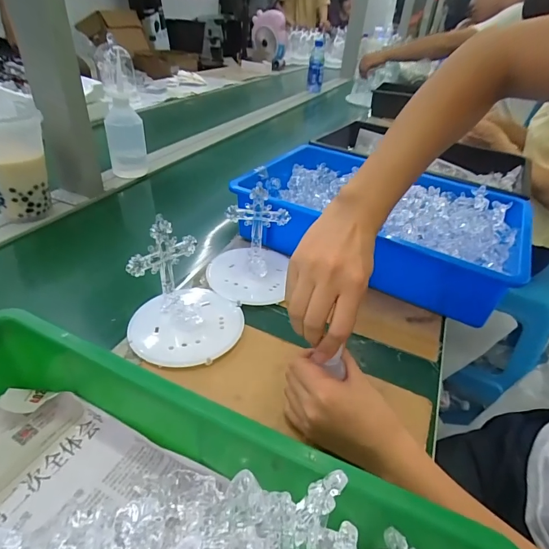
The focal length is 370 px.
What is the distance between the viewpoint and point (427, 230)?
56.8cm

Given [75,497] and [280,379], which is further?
[280,379]

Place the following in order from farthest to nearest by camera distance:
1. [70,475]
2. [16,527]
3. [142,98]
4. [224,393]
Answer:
[142,98] → [224,393] → [70,475] → [16,527]

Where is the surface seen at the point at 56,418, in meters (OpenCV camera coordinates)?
(-0.194, 0.128, 0.331)

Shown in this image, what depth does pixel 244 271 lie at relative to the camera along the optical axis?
0.51 m

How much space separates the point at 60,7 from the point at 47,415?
1.841ft

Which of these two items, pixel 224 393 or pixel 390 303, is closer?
pixel 224 393

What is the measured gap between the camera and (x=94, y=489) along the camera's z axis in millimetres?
286

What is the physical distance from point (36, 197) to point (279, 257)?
0.41 meters

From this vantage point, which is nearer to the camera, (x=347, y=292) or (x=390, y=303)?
(x=347, y=292)

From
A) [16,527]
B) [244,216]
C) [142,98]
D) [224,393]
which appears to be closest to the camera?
[16,527]

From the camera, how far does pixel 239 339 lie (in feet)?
1.40

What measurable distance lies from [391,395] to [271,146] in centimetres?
107.2

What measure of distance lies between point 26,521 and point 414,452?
291mm

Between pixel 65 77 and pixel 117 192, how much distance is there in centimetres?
21.9

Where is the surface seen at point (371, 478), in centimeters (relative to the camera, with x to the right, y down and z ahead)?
(5.9, 12.4, 22.7)

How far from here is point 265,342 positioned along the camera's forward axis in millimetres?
427

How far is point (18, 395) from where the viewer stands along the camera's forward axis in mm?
331

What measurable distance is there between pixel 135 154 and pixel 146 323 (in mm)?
547

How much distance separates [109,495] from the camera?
0.28m

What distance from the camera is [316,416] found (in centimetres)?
30.0

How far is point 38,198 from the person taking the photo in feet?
1.98

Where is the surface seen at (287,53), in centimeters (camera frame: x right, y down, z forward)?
(9.0, -149.8, 252.3)
